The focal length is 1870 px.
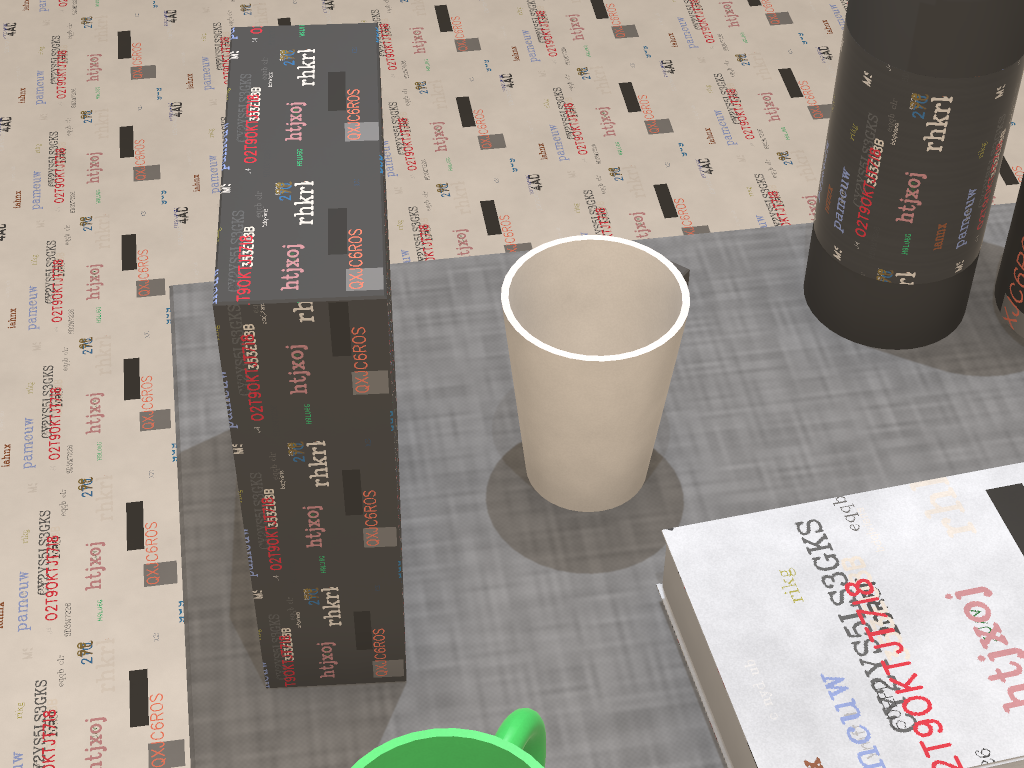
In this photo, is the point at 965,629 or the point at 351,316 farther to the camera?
the point at 965,629

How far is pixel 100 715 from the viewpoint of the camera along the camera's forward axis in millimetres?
1475

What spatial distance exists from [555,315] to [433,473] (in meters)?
0.087

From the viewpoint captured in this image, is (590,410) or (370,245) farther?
(590,410)

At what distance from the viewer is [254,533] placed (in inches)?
25.72

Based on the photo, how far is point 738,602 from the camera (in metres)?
0.706

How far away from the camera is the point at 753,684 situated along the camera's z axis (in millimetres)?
679

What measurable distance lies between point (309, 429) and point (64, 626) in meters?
0.984

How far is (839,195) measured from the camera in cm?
81.7

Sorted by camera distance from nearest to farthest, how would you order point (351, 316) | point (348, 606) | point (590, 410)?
point (351, 316) < point (348, 606) < point (590, 410)

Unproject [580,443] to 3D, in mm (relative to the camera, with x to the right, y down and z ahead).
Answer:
(27, 24, 747)

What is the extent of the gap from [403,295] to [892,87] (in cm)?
25.0

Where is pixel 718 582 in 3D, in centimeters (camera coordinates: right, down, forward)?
(7.9, 7.6, 71.2)

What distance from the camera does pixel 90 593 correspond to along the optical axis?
1.562m

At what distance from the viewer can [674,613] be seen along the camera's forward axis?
74.1cm

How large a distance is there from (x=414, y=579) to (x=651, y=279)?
0.154 meters

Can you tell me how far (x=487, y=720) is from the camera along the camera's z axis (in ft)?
2.322
